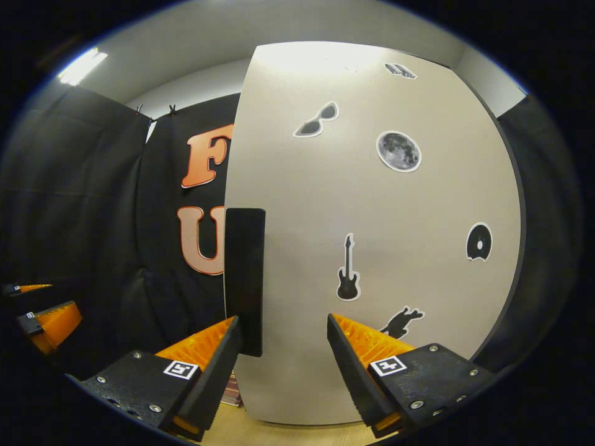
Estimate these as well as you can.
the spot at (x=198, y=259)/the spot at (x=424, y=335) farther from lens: the spot at (x=198, y=259)
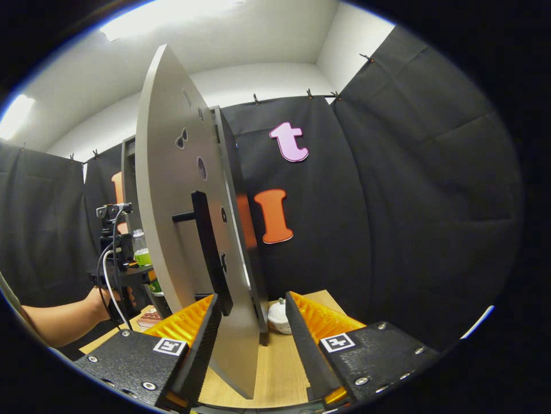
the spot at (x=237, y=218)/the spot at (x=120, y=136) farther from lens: the spot at (x=120, y=136)
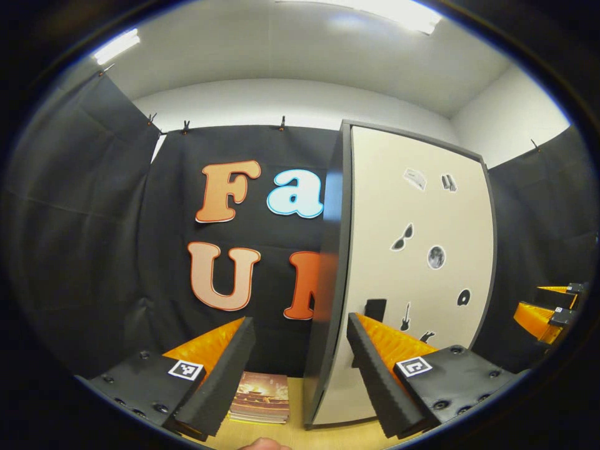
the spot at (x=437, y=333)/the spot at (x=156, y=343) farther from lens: the spot at (x=156, y=343)
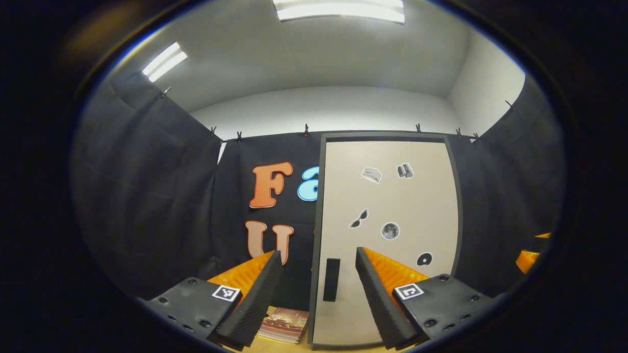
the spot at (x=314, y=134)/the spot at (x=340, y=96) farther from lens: the spot at (x=340, y=96)
